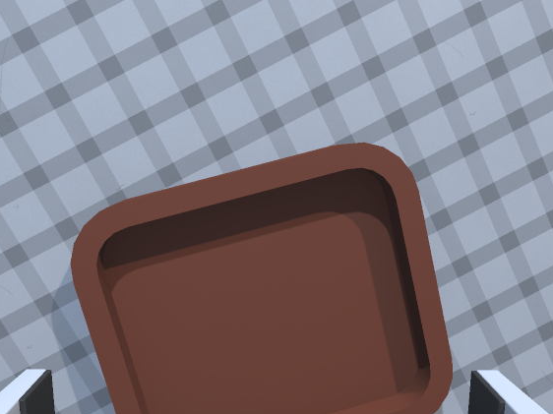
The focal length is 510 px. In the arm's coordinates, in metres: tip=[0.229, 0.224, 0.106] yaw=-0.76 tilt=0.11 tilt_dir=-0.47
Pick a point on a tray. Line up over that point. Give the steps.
Tray: pixel (266, 312)
Where the gripper would land: (249, 350)
Offset right in the image ~ 0.005 m
Offset up in the image ~ 0.012 m
Image right, in the arm's axes = (cos(yaw), sin(yaw)) = (cos(-0.76), sin(-0.76)) = (0.725, -0.689)
Image up, in the arm's axes = (-sin(yaw), cos(yaw)) = (0.689, 0.725)
Move = offset right * image right + offset up * image up = 0.005 * (0.725, -0.689) + 0.012 * (0.689, 0.725) = (0.012, 0.005) m
Target = tip + move = (0.229, 0.224) + (0.012, 0.005) = (0.241, 0.229) m
Distance to move = sqrt(0.012**2 + 0.005**2) = 0.013 m
Lined up before the move (within 0.02 m)? 0.013 < 0.02, so yes
